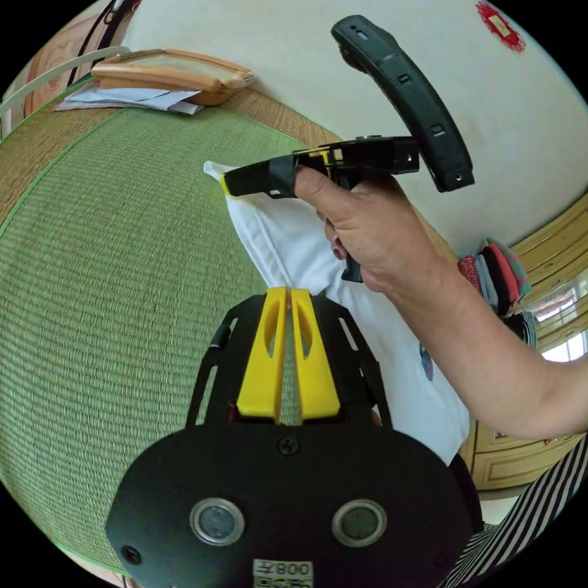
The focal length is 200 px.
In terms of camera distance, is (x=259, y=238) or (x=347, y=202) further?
(x=259, y=238)

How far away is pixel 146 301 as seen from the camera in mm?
135

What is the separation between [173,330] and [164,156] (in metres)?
0.22

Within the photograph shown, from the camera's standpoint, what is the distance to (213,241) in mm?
187

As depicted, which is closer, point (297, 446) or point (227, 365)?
point (297, 446)

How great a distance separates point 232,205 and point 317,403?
214 mm

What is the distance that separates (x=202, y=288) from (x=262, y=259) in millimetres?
71

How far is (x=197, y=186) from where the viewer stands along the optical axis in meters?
0.20

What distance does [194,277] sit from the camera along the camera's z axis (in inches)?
6.49

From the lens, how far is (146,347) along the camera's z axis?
125 mm

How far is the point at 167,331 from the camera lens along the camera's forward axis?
138 mm

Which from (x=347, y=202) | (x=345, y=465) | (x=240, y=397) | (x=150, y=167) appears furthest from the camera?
(x=150, y=167)

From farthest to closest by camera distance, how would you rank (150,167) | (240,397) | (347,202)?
(150,167), (347,202), (240,397)

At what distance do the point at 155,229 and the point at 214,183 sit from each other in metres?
0.10

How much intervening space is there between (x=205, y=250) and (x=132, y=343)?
4.27 inches

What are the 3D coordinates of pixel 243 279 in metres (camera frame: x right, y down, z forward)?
(-0.051, -0.015, 0.192)

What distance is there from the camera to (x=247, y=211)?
0.21 metres

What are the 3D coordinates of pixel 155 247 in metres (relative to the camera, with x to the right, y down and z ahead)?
(-0.128, -0.043, 0.152)

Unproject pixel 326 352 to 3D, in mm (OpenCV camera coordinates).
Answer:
(14, 25, 82)

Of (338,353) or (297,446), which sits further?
(338,353)

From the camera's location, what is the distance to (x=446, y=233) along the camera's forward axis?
0.93 m

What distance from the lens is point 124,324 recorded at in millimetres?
119

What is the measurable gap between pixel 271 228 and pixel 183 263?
0.11 m
